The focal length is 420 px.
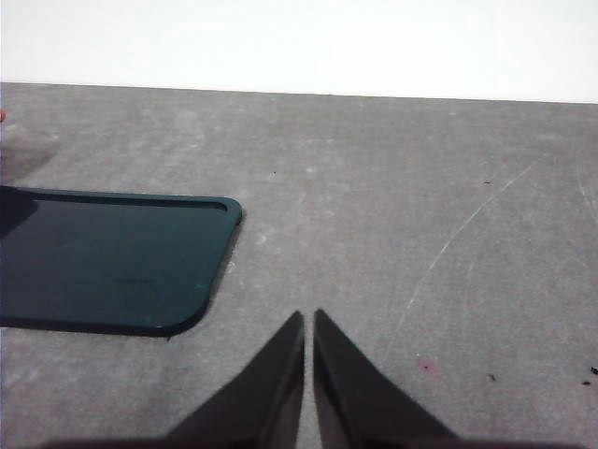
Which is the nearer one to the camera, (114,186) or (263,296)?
(263,296)

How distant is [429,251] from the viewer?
341 mm

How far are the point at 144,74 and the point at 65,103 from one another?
0.431 feet

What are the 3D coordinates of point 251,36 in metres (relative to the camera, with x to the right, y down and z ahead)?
(-0.085, -0.290, 0.657)

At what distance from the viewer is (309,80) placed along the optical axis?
685mm

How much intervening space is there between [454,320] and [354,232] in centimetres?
11.6

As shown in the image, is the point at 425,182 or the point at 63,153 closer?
the point at 425,182

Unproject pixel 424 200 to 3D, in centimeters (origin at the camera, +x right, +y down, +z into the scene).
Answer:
(11.4, -2.2, 40.8)

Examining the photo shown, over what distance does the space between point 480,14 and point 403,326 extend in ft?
1.76

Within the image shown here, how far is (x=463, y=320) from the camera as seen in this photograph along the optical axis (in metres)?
0.28

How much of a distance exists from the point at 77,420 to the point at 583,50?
757mm

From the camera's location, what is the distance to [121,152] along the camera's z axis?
0.50 metres

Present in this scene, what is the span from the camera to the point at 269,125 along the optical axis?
1.877ft

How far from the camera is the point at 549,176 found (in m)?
0.45

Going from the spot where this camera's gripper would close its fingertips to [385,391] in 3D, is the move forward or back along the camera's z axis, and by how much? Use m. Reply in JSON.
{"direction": "back", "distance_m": 0.044}

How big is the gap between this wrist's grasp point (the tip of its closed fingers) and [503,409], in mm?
160

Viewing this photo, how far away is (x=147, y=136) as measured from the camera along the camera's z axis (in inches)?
21.07

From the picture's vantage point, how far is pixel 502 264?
32.7cm

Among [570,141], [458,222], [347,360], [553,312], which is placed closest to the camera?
[347,360]

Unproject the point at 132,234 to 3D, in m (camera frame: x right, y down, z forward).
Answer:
(-0.145, 0.009, 0.351)

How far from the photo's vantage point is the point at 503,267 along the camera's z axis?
0.32 m

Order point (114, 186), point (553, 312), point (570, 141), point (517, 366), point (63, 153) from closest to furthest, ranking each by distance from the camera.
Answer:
point (517, 366) < point (553, 312) < point (114, 186) < point (63, 153) < point (570, 141)

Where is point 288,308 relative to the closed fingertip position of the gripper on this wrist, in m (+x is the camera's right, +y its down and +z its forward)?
(-0.013, 0.028, 0.163)

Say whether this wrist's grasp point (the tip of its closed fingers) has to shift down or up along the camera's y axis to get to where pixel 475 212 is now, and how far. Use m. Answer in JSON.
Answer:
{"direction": "up", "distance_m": 0.039}

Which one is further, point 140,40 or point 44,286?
point 140,40

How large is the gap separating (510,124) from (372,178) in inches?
10.36

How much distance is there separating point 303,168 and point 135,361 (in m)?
0.28
